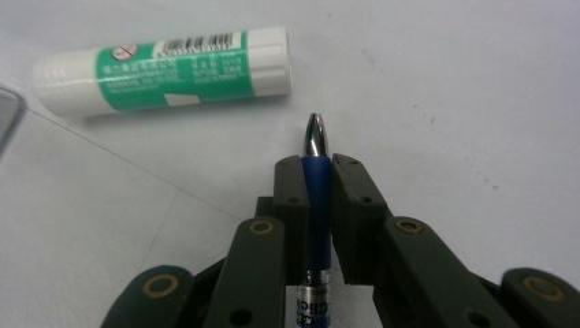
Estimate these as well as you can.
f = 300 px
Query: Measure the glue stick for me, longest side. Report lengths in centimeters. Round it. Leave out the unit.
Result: 10
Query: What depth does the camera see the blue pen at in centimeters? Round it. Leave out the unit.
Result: 9
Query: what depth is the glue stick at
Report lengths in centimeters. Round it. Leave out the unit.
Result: 11
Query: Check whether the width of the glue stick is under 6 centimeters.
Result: Yes.
